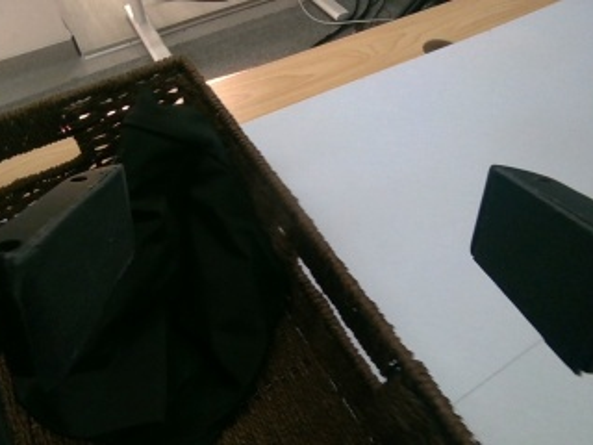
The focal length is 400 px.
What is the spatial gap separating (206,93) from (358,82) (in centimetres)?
24.2

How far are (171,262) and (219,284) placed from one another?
3.2cm

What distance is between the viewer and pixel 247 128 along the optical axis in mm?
394

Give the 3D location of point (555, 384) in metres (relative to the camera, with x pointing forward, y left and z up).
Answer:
(0.274, -0.171, -0.108)

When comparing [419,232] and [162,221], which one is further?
[419,232]

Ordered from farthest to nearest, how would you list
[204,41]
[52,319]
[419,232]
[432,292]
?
[204,41] > [419,232] > [432,292] > [52,319]

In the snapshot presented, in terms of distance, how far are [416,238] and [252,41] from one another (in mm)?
1454

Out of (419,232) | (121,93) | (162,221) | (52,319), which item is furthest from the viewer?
(419,232)

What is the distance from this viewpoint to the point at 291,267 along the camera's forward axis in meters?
0.234

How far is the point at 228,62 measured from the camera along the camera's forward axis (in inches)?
57.95

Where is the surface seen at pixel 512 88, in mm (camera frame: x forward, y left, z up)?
(449, -236, 147)

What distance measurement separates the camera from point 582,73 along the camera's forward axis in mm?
472

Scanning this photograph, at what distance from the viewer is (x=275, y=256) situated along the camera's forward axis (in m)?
0.240

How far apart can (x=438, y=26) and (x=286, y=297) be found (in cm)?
45.7

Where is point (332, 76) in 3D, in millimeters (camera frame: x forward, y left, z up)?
(473, -42, 171)

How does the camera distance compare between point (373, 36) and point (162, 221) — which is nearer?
point (162, 221)

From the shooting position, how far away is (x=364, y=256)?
319 mm

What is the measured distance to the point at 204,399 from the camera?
9.15 inches

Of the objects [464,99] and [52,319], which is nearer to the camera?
[52,319]

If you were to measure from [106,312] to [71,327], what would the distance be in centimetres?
14.5

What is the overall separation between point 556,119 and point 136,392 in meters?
0.459

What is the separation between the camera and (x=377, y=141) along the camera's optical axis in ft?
1.282

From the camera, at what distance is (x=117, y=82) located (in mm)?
249
